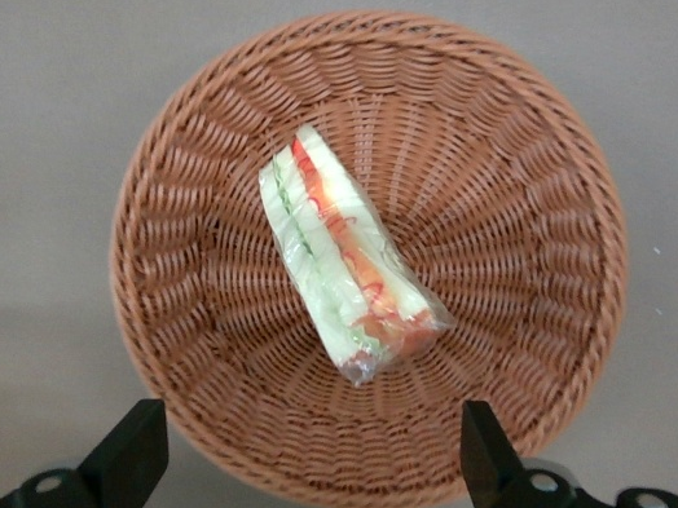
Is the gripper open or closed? The gripper is open.
What depth does the camera see the round wicker basket near 520,255 at in meters? 0.316 m
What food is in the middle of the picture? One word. Sandwich
Tell me if the spot at 58,383 is farther away than the sandwich near 344,260. Yes
From this vantage point, how far off is the spot at 69,175 in meters? 0.340 m
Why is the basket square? It's round, not square.
What distance separates the spot at 355,76 from the camera in meters? 0.288 m
